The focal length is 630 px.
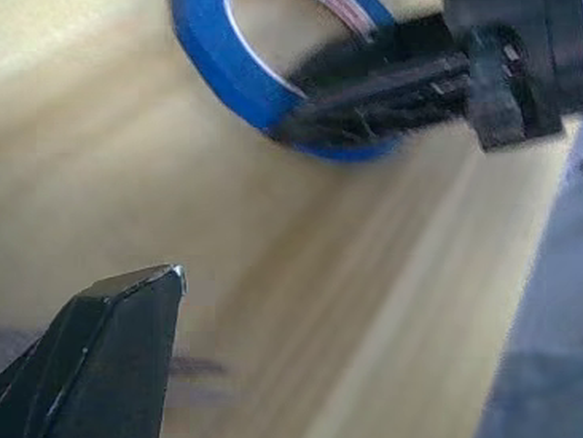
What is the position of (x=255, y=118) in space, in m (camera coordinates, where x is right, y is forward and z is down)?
(-0.013, 0.237, -0.037)

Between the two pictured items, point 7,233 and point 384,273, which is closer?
point 7,233

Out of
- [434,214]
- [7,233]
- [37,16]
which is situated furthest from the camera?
[434,214]

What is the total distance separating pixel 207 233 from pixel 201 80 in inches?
2.53

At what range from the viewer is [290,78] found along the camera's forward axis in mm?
251

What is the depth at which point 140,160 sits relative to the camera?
0.205 meters

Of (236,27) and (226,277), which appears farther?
(236,27)

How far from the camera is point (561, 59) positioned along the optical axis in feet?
0.621

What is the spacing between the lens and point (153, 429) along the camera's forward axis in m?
0.091

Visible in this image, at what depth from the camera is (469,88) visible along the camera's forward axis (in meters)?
0.213

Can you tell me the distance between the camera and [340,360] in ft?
0.683

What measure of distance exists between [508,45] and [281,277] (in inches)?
4.10

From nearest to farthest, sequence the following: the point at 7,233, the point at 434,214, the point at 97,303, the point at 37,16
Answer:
the point at 97,303
the point at 7,233
the point at 37,16
the point at 434,214

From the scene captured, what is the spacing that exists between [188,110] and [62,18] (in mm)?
51

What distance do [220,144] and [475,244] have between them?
12.4cm

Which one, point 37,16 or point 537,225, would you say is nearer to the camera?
point 37,16

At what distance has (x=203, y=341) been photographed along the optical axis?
0.186m

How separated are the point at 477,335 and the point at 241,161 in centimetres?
11.7

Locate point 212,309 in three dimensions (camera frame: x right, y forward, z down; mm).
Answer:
(-24, 192, 28)

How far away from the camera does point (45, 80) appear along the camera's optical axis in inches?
7.98

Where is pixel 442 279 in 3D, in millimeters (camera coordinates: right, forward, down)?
(61, 253, 25)

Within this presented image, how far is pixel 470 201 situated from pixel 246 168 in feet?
0.389

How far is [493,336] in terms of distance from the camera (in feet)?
0.832
